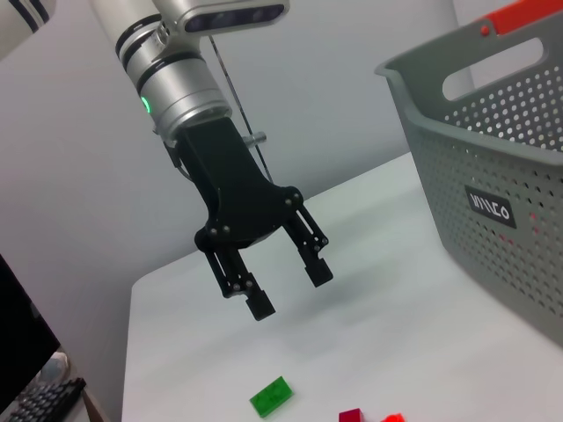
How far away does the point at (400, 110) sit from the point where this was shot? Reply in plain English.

Roughly 43.4 cm.

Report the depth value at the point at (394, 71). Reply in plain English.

I'd estimate 42.4 cm.

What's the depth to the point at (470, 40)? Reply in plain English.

Roughly 51.1 cm.

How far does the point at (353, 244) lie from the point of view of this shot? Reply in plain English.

Roughly 61.0 cm from the viewpoint.

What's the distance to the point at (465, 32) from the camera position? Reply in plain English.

50.9 cm from the camera.

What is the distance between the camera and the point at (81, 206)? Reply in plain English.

About 74.4 cm.

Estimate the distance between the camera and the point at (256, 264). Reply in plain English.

66.3 cm or so.

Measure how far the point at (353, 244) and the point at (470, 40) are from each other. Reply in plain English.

The distance is about 24.4 cm.

